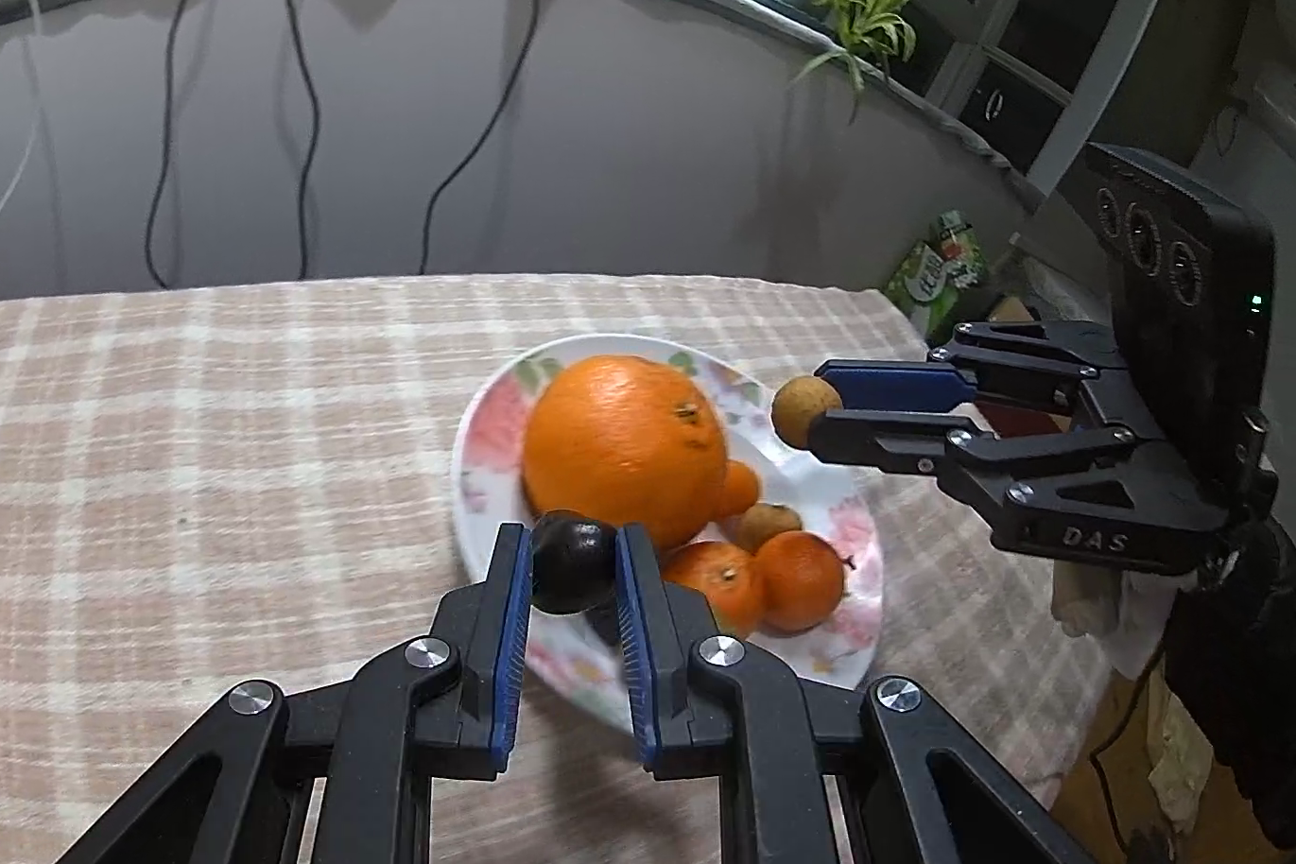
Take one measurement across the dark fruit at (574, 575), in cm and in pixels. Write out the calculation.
True size ≈ 2.3 cm
Edge pixels: (574, 512), (574, 613)
Apparent size = 613 − 512 = 101 px
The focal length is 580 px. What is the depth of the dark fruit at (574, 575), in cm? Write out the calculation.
Distance from the camera = focal length × true size / apparent size = 580 × 2.3 / 101 = 13.2 cm
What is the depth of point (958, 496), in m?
0.140
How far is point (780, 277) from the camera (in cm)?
72.5
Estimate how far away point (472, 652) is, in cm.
7.9
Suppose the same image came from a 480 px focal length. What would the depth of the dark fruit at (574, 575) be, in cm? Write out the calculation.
Distance from the camera = focal length × true size / apparent size = 480 × 2.3 / 101 = 10.9 cm
